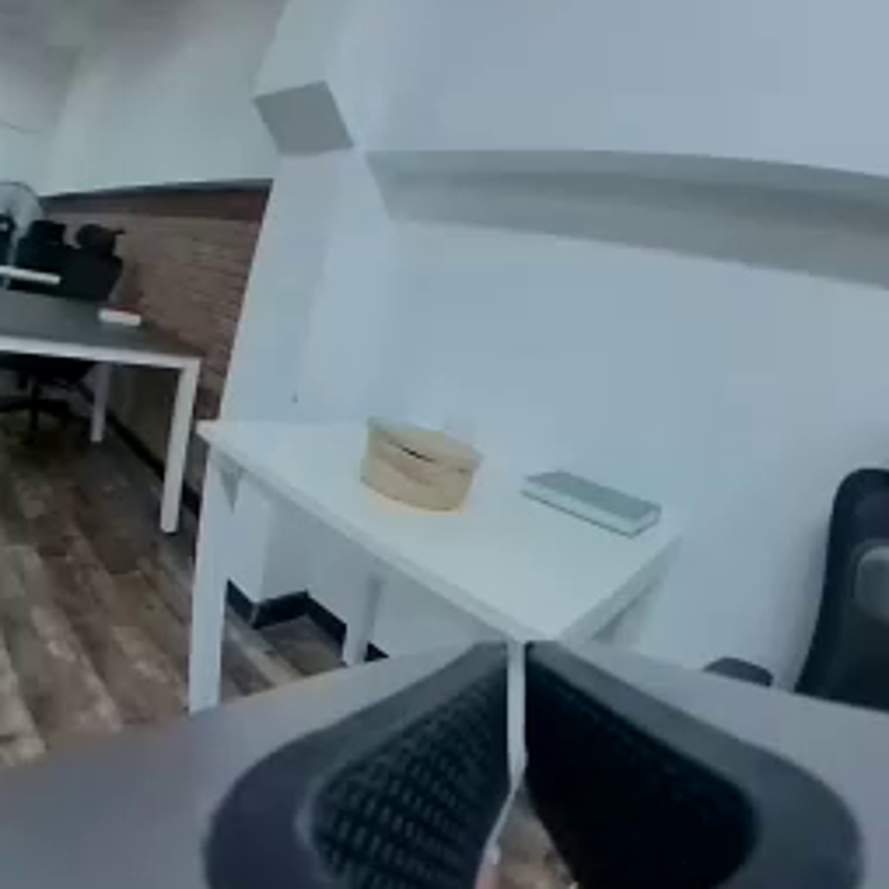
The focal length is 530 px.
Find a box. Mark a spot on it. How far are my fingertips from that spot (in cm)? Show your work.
Where the fingertips would meet: at (541, 614), depth ≈ 11.0 cm
Box: at (421, 467), depth ≈ 81.8 cm
Ahead = object depth − fingertip depth = 81.8 − 11.0 = 70.8 cm
Right of the fingertips ≈ -13.9 cm
Down from the fingertips ≈ 9.7 cm
Straight-line distance = √(ahead² + right² + down²) = √(70.8² + (-13.9)² + 9.7²) = 72.8 cm
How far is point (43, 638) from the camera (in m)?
1.06
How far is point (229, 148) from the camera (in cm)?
199.5
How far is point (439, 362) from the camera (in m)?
1.41
